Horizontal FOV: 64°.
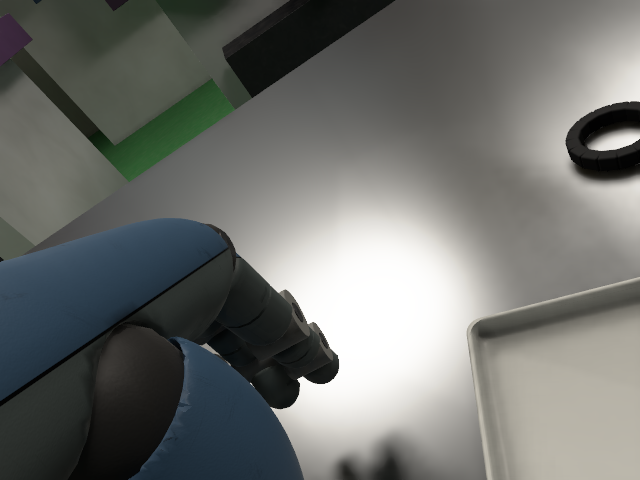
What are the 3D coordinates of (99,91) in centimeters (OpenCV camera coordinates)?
(-190.4, -128.2, 444.7)

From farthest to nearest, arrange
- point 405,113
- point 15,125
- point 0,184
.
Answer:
point 15,125, point 0,184, point 405,113

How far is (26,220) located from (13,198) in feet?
0.362

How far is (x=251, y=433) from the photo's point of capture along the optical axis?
0.387ft

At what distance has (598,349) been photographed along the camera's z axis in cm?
28.2

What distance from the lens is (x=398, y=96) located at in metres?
0.623

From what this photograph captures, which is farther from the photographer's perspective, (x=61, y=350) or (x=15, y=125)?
(x=15, y=125)

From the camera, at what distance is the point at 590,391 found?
0.881 feet

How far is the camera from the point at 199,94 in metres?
4.437

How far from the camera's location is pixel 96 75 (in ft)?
14.357

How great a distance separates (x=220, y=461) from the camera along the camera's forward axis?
11.0 cm

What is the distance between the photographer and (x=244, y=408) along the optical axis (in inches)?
4.71

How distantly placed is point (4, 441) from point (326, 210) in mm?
457

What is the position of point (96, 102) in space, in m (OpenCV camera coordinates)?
(-1.947, -1.198, 4.488)

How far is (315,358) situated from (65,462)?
20.0cm

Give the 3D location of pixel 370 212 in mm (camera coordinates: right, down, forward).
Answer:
(48, -26, 486)

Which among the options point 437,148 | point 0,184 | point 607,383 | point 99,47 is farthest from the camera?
point 99,47

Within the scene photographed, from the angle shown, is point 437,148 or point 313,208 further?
point 313,208

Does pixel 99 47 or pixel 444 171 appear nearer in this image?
pixel 444 171

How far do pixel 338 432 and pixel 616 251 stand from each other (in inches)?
8.27

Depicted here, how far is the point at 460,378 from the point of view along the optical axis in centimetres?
31.7

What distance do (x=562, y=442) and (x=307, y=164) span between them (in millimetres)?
433

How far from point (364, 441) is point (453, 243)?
165mm
